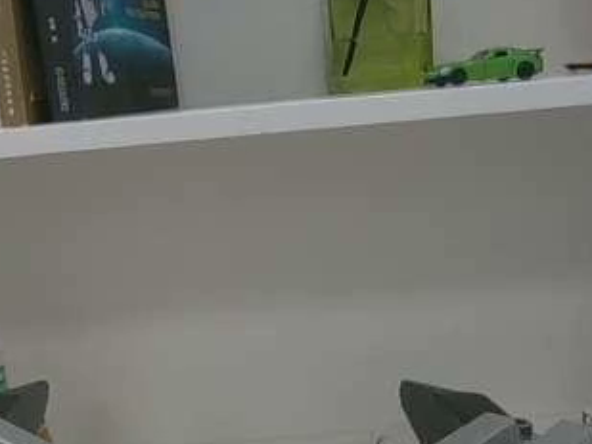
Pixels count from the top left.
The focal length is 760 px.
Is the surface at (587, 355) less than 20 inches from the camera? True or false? false
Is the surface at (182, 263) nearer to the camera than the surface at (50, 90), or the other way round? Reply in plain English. Of the surface at (50, 90) and the surface at (182, 263), the lower depth value goes to the surface at (50, 90).
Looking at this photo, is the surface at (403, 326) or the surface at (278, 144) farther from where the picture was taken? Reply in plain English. Of the pair the surface at (403, 326) and the surface at (278, 144), the one farther out is the surface at (403, 326).
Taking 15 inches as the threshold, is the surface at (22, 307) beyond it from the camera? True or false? true
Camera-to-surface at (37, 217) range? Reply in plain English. In camera coordinates, the surface at (37, 217) has a depth of 28 inches.
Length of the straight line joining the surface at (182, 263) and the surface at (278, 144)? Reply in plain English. Measured point to point, the surface at (182, 263) and the surface at (278, 144) are 6 inches apart.
